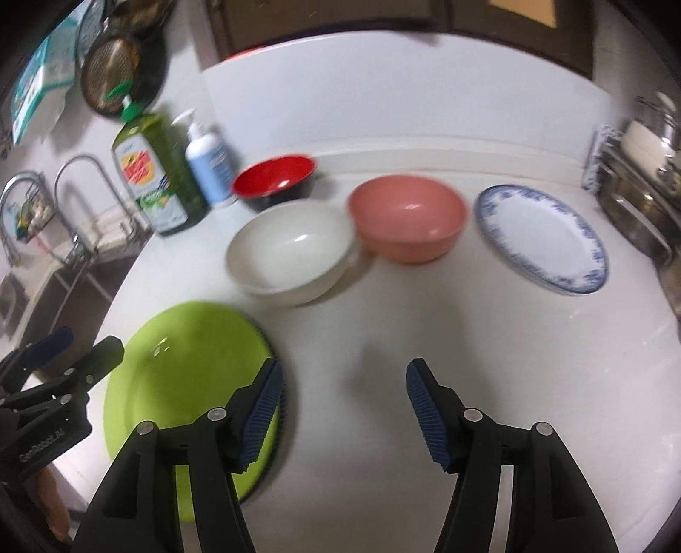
Tell me the distance from the viewpoint to the surface at [360, 81].
A: 19.2 cm
B: 28.3 cm
C: 41.7 cm
D: 61.5 cm
Answer: B: 28.3 cm
The surface at [324, 133] — depth?
A: 59.2 cm
B: 35.3 cm
Answer: B: 35.3 cm
What's the depth to the surface at [250, 111]?
A: 31.5 cm
B: 236.8 cm
C: 120.9 cm
D: 61.7 cm
Answer: A: 31.5 cm
Along the viewing direction, how far away is the surface at [253, 301]?
A: 42.1 cm
B: 25.5 cm
Answer: B: 25.5 cm
